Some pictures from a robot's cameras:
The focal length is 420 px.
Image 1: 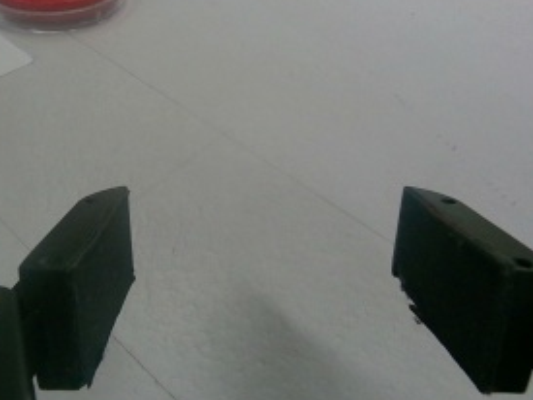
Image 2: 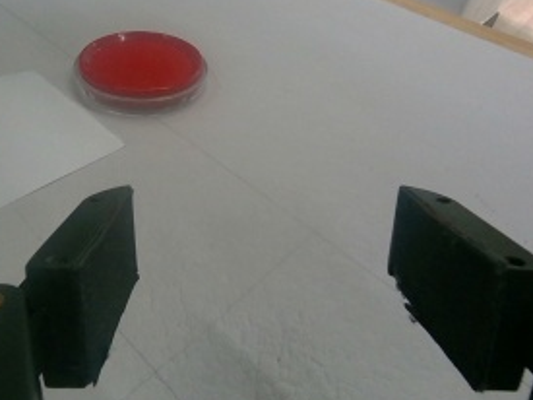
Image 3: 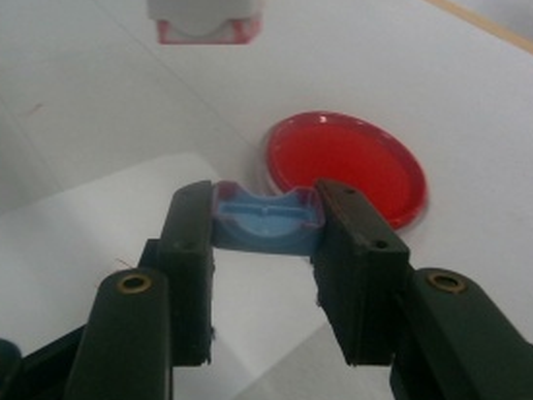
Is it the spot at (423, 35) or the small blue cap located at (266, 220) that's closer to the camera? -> The small blue cap located at (266, 220), I think.
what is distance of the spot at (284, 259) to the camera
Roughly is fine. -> That's 17 centimetres.
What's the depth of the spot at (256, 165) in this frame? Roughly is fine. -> Around 20 centimetres.
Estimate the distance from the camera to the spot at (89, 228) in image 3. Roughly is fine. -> Approximately 16 centimetres.
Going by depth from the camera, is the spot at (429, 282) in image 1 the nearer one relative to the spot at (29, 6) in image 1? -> Yes
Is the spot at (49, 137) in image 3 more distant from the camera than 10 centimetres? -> Yes
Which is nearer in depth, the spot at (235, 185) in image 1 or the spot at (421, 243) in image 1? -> It's the spot at (421, 243) in image 1.
